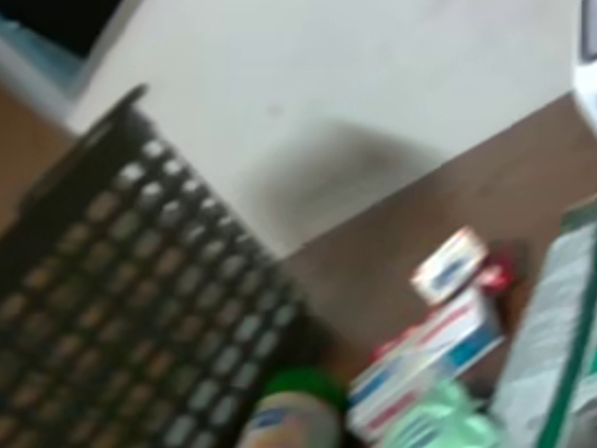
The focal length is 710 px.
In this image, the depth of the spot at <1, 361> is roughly 0.540 m.
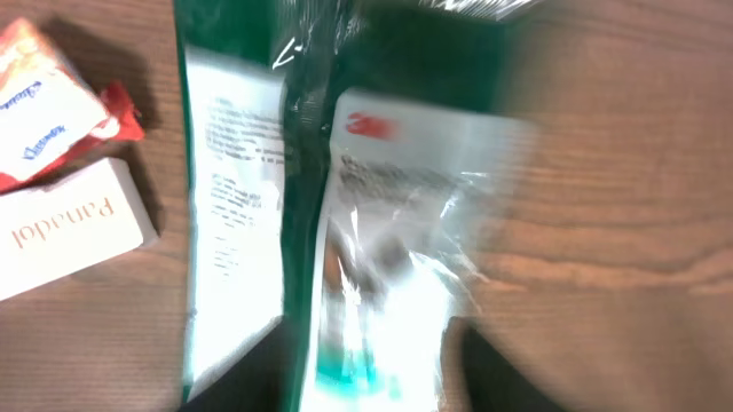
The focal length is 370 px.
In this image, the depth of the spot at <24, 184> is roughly 0.197 m.
